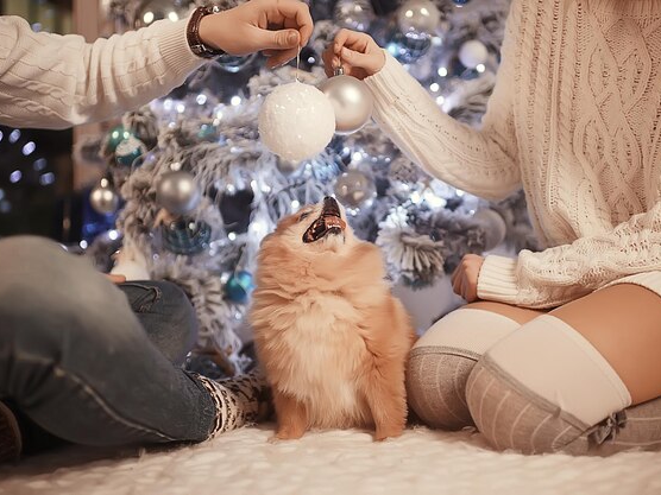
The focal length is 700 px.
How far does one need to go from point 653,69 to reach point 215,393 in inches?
32.3

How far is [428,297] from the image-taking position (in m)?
1.67

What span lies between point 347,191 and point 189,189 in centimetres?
32

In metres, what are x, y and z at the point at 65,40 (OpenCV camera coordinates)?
(-0.41, -0.32, 1.10)

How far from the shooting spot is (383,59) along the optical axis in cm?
118

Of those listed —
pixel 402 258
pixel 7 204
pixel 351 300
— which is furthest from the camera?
pixel 7 204

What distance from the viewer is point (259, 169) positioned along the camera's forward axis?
59.2 inches

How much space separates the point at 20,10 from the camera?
2.13 m

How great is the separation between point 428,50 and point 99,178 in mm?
806

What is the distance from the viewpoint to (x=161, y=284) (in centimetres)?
117

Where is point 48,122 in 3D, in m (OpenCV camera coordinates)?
(-0.45, -0.20, 1.11)

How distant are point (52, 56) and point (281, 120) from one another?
0.39 meters

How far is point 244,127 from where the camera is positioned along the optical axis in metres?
1.48

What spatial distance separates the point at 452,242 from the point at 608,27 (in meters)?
0.55

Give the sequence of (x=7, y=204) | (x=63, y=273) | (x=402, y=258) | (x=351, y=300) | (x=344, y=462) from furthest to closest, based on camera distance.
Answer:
(x=7, y=204) → (x=402, y=258) → (x=351, y=300) → (x=344, y=462) → (x=63, y=273)

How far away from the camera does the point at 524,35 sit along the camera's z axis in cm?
120

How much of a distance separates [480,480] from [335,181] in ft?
2.65

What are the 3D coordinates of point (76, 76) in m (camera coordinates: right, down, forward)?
(-0.39, -0.26, 1.08)

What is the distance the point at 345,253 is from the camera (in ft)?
3.49

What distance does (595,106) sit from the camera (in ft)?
3.70

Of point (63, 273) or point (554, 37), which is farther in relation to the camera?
point (554, 37)

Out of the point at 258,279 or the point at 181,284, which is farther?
the point at 181,284

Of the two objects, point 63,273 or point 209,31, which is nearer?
point 63,273
